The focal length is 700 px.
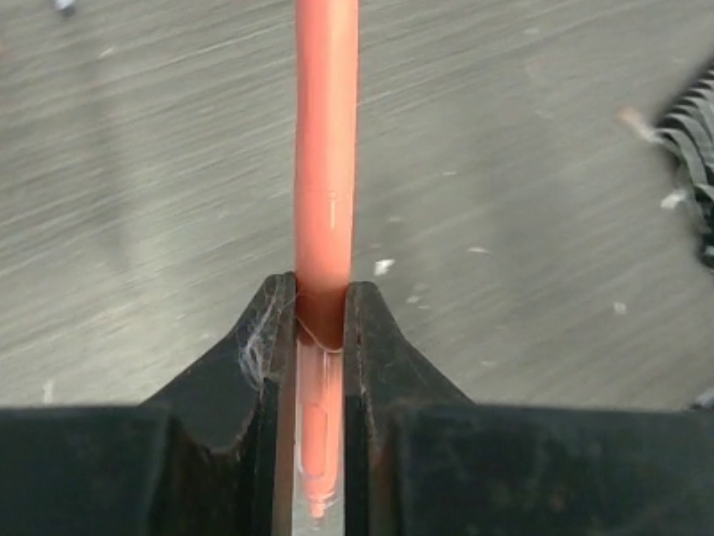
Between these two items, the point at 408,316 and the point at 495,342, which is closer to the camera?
the point at 408,316

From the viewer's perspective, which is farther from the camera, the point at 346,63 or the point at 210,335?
the point at 210,335

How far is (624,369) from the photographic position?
49.3 cm

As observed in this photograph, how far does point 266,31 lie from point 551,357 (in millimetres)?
272

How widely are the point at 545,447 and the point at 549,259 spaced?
0.431 metres

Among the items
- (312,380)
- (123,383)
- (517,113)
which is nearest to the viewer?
(312,380)

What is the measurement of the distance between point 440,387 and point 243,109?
0.284m

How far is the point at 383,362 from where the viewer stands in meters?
0.098

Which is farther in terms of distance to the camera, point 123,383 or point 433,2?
point 433,2

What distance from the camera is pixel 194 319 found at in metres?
0.355

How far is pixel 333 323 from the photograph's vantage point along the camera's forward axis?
0.469 feet

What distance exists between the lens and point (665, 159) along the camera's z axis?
1.586 feet

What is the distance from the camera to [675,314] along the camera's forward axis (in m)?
0.507

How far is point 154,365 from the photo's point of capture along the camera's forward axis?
13.73 inches

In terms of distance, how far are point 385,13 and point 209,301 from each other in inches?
7.21

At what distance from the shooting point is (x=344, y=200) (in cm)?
13.0

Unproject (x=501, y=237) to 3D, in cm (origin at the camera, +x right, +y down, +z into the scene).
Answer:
(8.8, -1.9, 43.2)

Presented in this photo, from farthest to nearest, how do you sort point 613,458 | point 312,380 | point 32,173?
point 32,173
point 312,380
point 613,458

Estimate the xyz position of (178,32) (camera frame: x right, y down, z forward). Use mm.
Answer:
(-87, -115, 329)

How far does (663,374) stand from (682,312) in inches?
1.83

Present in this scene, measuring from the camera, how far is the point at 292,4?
0.352 meters

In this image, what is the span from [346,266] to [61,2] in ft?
0.786

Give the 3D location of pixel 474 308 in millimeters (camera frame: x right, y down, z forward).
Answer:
(71, 24, 431)
